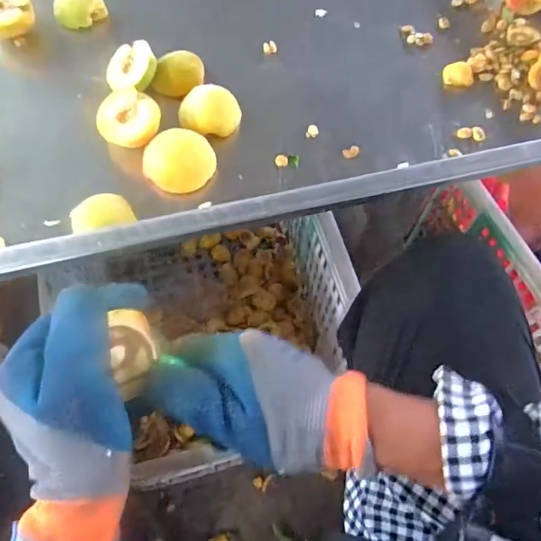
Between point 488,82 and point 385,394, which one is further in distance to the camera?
point 488,82

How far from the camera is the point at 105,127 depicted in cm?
46.2

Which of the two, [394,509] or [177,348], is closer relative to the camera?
[177,348]

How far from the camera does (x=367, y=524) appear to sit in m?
0.384

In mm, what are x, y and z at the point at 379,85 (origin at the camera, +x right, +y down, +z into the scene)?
(119, -203, 528)

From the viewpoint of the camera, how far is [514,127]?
0.507 metres

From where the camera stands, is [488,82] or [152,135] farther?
[488,82]

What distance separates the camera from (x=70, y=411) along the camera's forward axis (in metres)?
0.247

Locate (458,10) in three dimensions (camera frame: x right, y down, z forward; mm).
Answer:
(221, -306, 563)

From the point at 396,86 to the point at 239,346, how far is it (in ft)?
1.233

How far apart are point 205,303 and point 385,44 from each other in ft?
1.575

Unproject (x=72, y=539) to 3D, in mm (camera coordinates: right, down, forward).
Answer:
(-99, 134, 250)

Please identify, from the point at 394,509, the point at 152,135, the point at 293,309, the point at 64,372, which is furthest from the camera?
the point at 293,309

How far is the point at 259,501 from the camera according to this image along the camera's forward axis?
0.730 meters

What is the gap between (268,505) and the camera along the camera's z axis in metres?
0.727

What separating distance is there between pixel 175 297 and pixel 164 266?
0.207 ft

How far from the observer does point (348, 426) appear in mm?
275

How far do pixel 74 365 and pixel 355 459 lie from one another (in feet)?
0.521

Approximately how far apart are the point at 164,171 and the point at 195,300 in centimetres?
40.1

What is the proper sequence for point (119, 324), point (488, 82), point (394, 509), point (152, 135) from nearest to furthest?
1. point (119, 324)
2. point (394, 509)
3. point (152, 135)
4. point (488, 82)

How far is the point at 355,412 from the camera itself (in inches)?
10.92

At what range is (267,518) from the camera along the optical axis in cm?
72.2

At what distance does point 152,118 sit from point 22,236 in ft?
0.521
